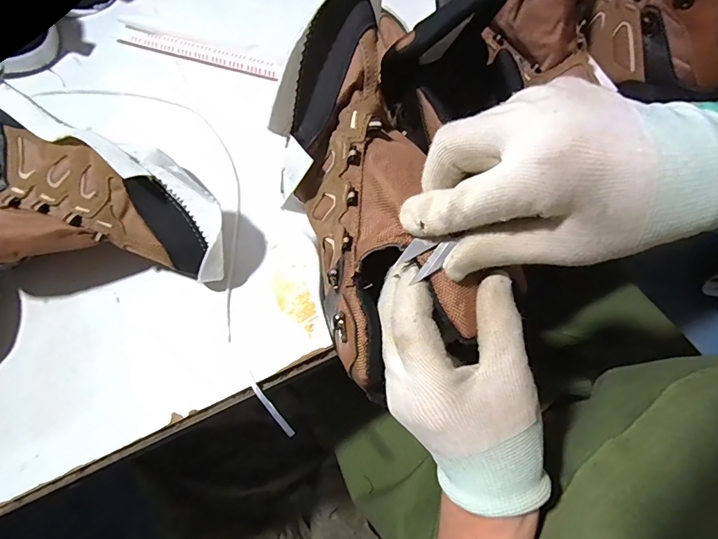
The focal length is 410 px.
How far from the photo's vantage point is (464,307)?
0.21 metres

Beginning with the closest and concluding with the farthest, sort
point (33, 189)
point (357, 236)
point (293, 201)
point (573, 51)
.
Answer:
point (357, 236) < point (293, 201) < point (33, 189) < point (573, 51)

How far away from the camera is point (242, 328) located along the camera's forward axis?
0.38 metres

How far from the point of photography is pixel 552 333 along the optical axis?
558 millimetres

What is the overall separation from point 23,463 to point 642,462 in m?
0.45

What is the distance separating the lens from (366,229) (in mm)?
236

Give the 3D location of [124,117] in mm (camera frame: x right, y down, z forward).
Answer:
(-262, -170, 463)

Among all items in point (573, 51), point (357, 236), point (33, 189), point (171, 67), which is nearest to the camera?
point (357, 236)

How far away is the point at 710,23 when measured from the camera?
1.157 ft

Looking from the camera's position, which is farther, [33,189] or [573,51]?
[573,51]

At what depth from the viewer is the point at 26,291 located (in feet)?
1.30

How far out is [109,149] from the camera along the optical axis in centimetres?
32.6

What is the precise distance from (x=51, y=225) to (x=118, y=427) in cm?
17.6

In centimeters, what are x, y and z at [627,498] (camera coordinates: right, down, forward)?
(13.0, 11.1, 20.1)

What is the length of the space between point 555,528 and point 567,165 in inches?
7.56

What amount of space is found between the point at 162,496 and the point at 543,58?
1.02 meters

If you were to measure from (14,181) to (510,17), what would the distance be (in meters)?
0.44

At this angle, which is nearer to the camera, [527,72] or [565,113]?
[565,113]

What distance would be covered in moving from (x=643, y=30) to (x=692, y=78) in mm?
65

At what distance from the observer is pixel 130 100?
47.1cm

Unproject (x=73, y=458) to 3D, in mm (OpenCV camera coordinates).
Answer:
(-238, 158, 346)

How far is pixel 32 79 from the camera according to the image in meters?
0.48
